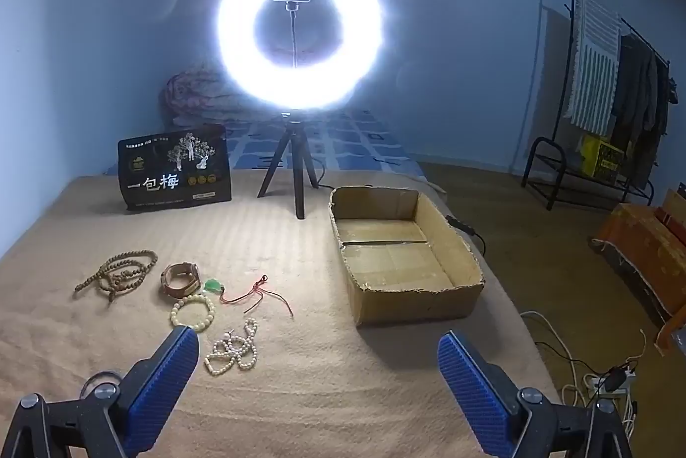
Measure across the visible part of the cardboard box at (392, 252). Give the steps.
True size ≈ 18.8 cm
Opposite edges: (342, 257), (468, 247)
Size in the image = sqrt((468 - 342)^2 + (257 - 247)^2) = 126 px
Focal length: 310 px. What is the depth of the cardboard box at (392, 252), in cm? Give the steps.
Distance = focal length * true size / size in the image = 310 * 18.8 / 126 = 46.3 cm
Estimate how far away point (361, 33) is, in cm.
41.5
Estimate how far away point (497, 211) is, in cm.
140.2
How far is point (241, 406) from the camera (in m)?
0.26
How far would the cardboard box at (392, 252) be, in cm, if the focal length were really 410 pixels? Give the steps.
Distance = focal length * true size / size in the image = 410 * 18.8 / 126 = 61.2 cm
